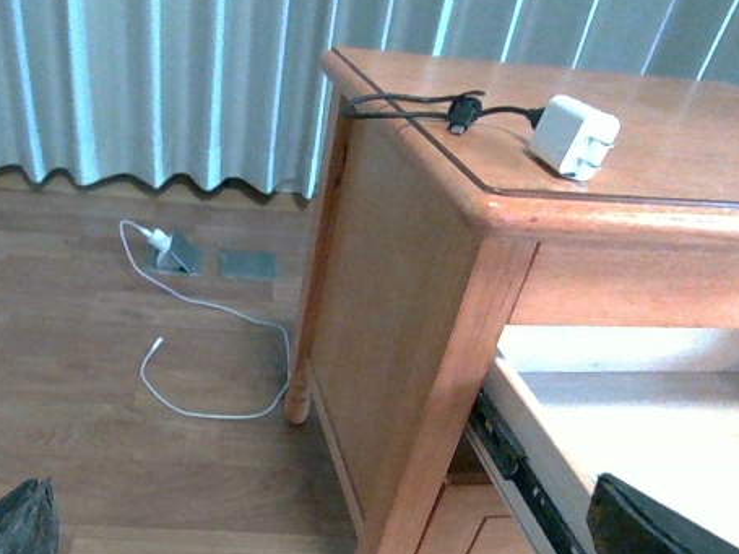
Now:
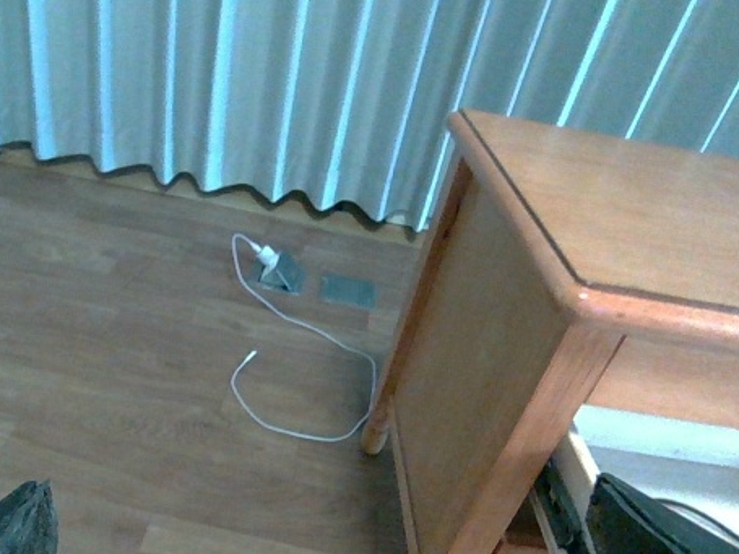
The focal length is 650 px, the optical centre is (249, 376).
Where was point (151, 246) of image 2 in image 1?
[34, 246]
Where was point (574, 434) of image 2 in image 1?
[500, 359]
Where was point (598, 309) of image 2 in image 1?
[510, 216]
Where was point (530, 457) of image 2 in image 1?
[461, 390]
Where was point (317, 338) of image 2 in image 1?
[223, 316]
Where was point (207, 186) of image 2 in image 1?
[84, 179]
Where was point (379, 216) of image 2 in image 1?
[268, 189]
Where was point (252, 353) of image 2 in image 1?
[158, 340]
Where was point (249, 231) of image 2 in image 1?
[136, 217]
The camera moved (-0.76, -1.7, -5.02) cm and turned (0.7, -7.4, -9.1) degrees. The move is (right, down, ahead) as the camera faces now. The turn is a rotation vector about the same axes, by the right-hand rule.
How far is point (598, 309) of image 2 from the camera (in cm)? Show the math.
Same point in image 1: (510, 216)
Lens distortion: small
Corrected for the turn = (510, 216) rotated by (-0.7, 7.4, 9.1) degrees = (636, 267)
Parallax in y = 267 - 309 = -42 px
Pixels from centre = 267 - 376 = -109 px
Depth = (focal length * move down - pixels from centre * move ahead) / parallax = (650 * (-1.7) - (-109) * (-5.02)) / (-42) = (-1105 - 547.18) / (-42) = -1652.18 / (-42) = 39.3 cm
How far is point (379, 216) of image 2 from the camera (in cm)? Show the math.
Same point in image 1: (268, 189)
Lens distortion: small
Corrected for the turn = (268, 189) rotated by (-0.7, 7.4, 9.1) degrees = (382, 207)
Parallax in y = 207 - 216 = -9 px, too small to triangulate
Depth ≈ 170.0 cm
